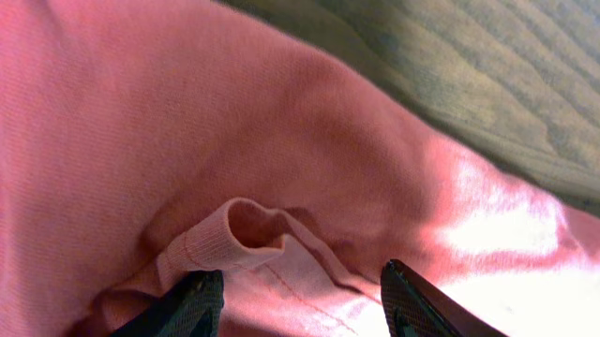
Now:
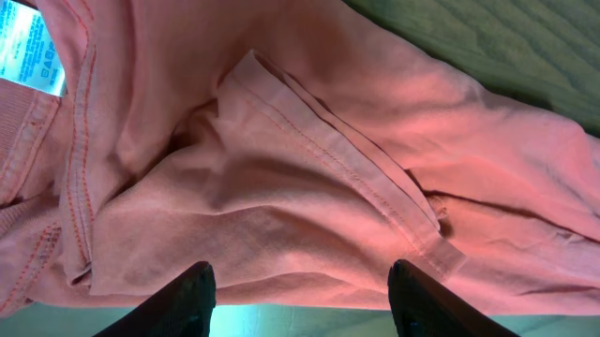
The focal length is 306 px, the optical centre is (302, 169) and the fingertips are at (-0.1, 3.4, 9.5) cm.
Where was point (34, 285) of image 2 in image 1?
out of view
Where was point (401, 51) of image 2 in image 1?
[468, 172]
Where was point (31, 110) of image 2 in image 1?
out of view
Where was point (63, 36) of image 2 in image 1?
out of view
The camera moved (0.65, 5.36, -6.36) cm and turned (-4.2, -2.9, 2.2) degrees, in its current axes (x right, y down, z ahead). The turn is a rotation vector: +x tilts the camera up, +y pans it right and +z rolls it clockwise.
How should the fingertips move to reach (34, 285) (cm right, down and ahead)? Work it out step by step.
In image 1: out of view, so can't triangulate
Depth ≈ 15.8 cm
Right of the camera ≈ -14.0 cm
Down from the camera ≈ 6.1 cm
From the fingertips = (right, down, depth) - fingertips = (-14.0, 6.1, 15.8) - (-0.1, 3.4, 9.5) = (-13.9, 2.7, 6.3) cm
Between the fingers? no
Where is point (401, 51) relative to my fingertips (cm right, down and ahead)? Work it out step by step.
In image 1: (468, 172)
Lens distortion: small
Corrected for the turn = (468, 172) rotated by (4.2, 2.9, -2.2) degrees = (489, 142)
Disparity in y = 142 - 51 = 91 px
Pixels from centre = 142 - 169 = -27 px
Depth = (focal length × move down - pixels from centre × move ahead) / disparity = (306 × 5.36 - (-27) × (-6.36)) / 91 = (1640.16 - 171.72) / 91 = 1468.44 / 91 = 16.1 cm
Right of the camera = (x - centre x) × depth / focal length = (401 - 302) × 16.1 / 306 = 5.2 cm
Down from the camera = (y - centre y) × depth / focal length = (51 - 169) × 16.1 / 306 = -6.2 cm
From the fingertips = (right, down, depth) - fingertips = (5.2, -6.2, 16.1) - (-0.1, 3.4, 9.5) = (5.3, -9.6, 6.6) cm
Between the fingers? no
